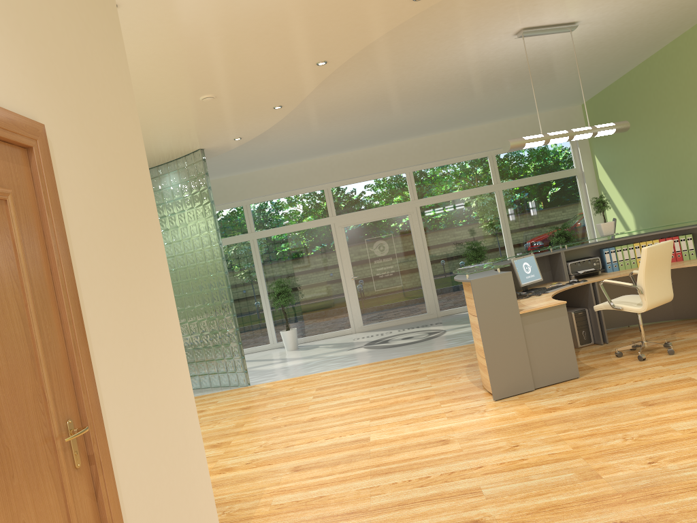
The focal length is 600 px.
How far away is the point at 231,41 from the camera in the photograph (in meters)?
4.83

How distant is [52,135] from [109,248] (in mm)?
504

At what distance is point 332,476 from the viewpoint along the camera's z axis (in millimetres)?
4202

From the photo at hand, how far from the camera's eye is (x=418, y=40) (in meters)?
6.13

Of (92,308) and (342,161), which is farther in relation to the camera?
(342,161)

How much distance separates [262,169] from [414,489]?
354 inches

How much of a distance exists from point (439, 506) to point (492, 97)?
743cm

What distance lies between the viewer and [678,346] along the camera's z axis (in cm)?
588

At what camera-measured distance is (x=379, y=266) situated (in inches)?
469

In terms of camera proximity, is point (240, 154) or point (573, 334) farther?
point (240, 154)

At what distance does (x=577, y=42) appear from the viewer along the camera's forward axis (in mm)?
7326

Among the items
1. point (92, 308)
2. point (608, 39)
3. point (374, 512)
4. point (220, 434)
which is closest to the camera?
point (92, 308)

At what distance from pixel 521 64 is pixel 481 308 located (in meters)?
4.07

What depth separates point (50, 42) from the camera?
7.48ft

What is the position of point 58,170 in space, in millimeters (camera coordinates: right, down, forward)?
(-1033, -323, 2149)

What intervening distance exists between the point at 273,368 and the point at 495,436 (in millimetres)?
5663

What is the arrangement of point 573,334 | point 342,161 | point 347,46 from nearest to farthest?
point 347,46 → point 573,334 → point 342,161

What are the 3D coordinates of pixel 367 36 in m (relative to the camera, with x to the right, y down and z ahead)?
(0.16, -1.98, 5.31)

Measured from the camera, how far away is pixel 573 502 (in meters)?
3.12

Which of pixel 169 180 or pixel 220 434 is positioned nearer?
pixel 220 434

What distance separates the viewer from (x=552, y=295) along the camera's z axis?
6.07 metres

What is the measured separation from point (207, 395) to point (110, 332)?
6.26m

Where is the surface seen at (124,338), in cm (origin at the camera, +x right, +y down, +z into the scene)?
(-90, 31, 242)
